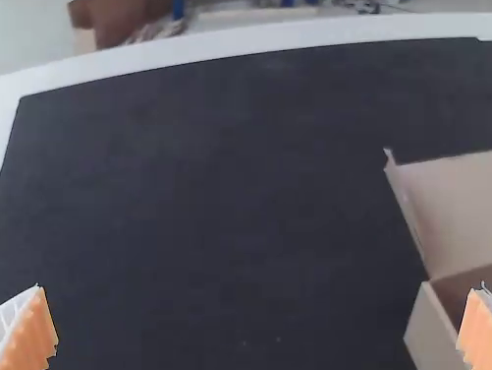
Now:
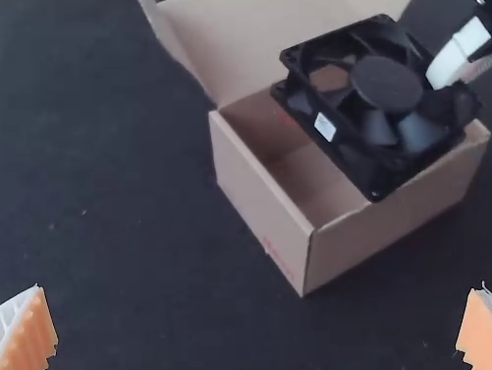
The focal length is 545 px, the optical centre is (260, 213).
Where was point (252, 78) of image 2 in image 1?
[464, 256]
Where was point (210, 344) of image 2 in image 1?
out of view
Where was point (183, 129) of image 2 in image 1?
[383, 278]
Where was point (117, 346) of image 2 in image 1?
out of view
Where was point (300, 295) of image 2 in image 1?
out of view
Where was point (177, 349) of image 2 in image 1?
out of view
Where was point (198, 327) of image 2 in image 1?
out of view
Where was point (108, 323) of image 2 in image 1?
out of view
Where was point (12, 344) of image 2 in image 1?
on the gripper
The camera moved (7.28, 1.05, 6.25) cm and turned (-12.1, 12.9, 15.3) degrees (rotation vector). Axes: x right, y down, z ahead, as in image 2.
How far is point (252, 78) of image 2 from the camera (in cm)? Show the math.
In image 1: (464, 256)
Lens distortion: too large to triangulate
Depth ≈ 40.4 cm
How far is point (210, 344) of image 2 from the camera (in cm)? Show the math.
In image 1: out of view, so can't triangulate
Depth ≈ 38.2 cm
